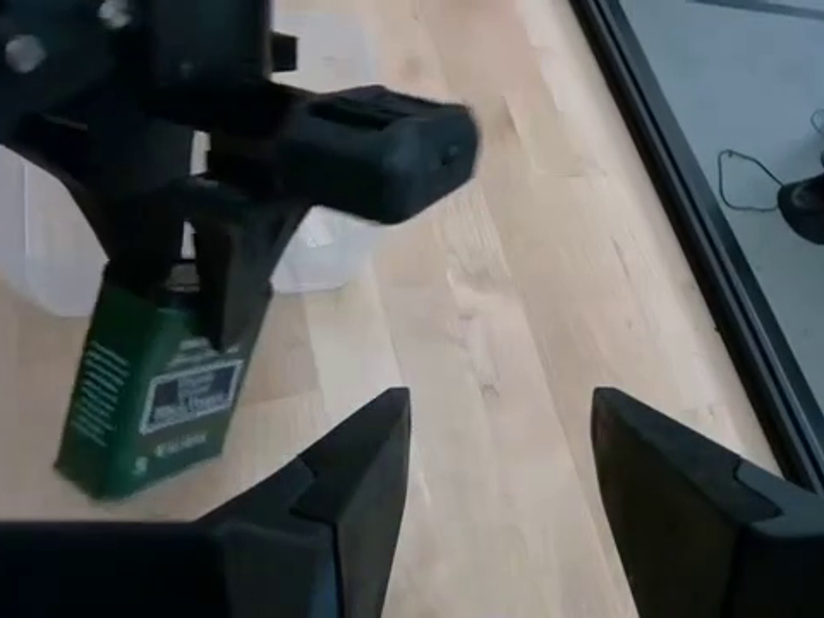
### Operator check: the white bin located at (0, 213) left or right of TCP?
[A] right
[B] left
[B] left

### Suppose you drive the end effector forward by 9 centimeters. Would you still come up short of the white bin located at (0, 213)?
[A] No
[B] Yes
[B] Yes

